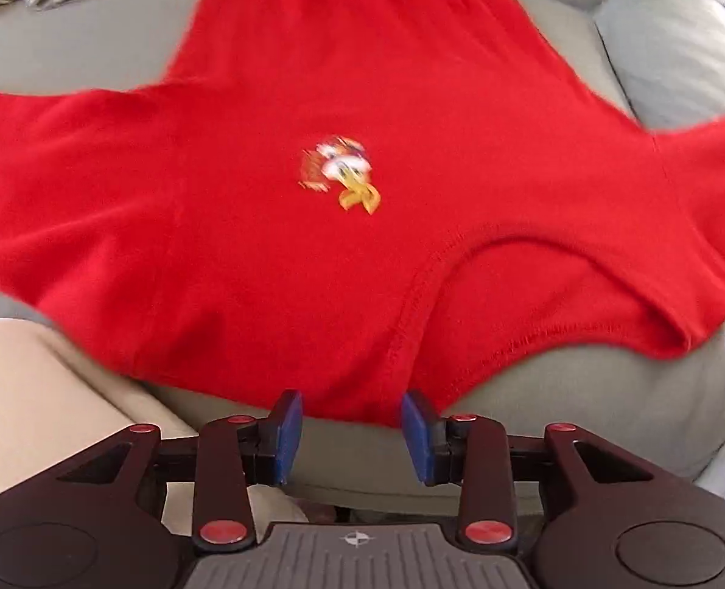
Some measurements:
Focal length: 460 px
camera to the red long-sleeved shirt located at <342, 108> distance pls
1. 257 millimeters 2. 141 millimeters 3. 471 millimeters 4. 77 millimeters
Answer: 1.
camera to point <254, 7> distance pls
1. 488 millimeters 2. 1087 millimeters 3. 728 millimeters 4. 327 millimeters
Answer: 4.
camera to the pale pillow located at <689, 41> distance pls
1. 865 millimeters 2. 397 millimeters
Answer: 2.
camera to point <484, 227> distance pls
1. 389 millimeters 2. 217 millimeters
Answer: 2.
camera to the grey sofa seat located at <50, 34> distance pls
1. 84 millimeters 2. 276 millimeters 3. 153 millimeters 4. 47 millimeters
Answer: 2.
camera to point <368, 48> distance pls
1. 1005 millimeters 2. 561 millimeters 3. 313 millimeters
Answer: 3.
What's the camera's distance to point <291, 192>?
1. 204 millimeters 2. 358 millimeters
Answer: 1.
